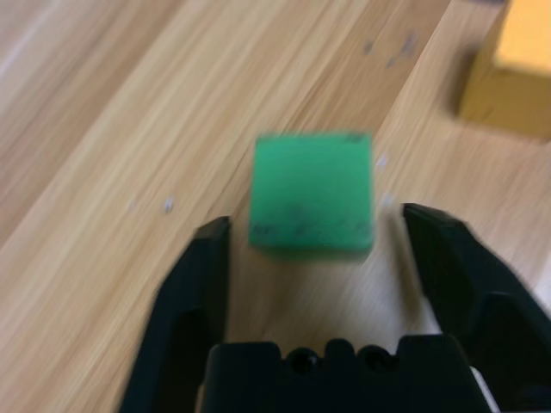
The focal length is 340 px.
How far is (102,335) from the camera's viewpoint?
150 millimetres

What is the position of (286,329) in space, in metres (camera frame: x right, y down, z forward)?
(0.004, 0.050, 0.138)

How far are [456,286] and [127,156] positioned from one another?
159mm

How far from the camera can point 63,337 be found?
0.15 meters

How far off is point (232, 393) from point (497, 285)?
2.47 inches

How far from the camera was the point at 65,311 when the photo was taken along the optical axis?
0.512 ft

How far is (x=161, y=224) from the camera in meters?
0.16

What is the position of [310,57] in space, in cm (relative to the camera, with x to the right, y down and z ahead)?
(1.8, -7.7, 17.5)

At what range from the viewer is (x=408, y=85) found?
16.1 centimetres

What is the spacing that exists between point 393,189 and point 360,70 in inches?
2.54

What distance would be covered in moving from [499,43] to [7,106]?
249 millimetres

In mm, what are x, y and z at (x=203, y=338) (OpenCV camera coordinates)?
(-18, 33, 84)

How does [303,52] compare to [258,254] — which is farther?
[303,52]

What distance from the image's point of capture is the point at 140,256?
6.21 inches

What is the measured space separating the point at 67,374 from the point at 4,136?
13.7 cm

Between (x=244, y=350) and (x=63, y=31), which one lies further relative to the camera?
(x=63, y=31)

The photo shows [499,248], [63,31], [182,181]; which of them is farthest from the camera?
[63,31]

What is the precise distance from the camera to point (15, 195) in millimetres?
179

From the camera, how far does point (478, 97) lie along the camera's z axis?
13.4 centimetres

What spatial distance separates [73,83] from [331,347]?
20.9 centimetres

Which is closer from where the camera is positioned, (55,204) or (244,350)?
(244,350)

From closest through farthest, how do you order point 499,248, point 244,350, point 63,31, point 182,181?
point 244,350 → point 499,248 → point 182,181 → point 63,31

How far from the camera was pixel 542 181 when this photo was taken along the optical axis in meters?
0.14
